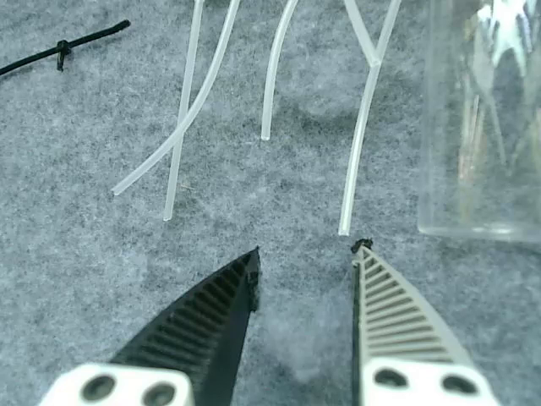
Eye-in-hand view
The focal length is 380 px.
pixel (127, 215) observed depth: 16 cm
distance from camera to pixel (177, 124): 15 cm
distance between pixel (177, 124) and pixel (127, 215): 4 cm
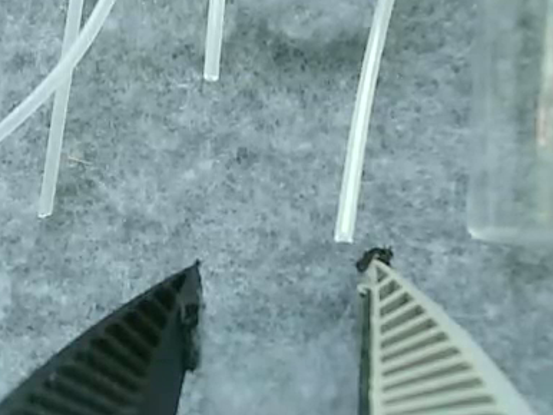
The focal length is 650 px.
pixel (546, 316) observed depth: 13 cm
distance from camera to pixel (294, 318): 14 cm
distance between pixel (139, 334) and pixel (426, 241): 6 cm
